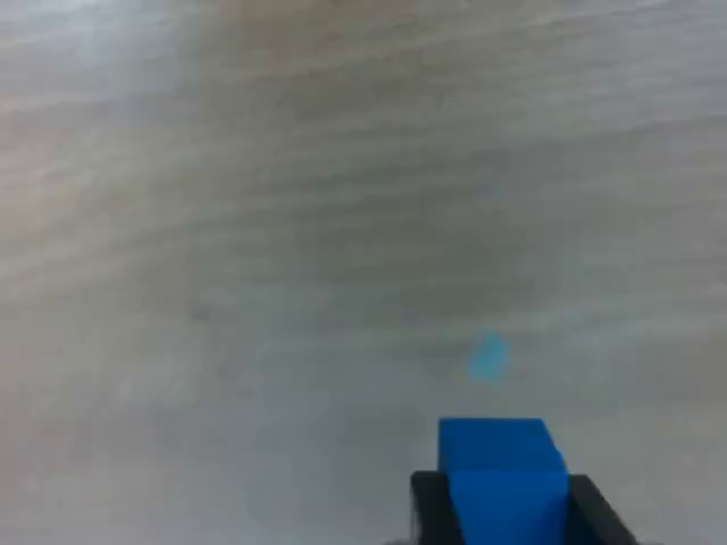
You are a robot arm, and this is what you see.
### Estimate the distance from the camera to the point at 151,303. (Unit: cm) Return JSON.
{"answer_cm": 20.9}

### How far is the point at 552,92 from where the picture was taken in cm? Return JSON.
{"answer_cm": 18.5}

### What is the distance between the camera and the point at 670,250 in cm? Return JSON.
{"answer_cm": 19.9}

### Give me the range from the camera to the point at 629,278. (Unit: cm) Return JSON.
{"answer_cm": 20.2}

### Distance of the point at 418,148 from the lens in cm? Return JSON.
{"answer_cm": 19.1}

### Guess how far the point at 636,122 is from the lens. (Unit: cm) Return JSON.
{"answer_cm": 18.7}

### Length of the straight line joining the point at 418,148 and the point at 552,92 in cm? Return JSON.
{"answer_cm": 3.8}

